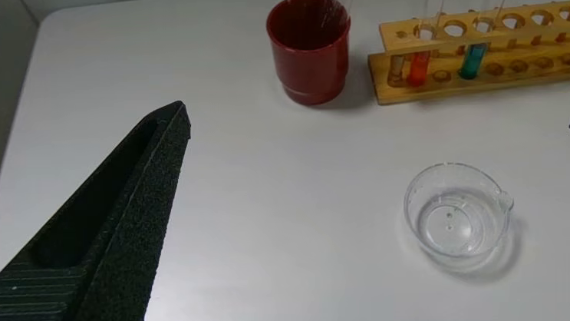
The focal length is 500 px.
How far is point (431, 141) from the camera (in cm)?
50.1
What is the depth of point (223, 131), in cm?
51.5
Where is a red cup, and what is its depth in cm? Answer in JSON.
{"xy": [309, 21], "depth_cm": 51.4}
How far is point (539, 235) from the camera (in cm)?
44.6
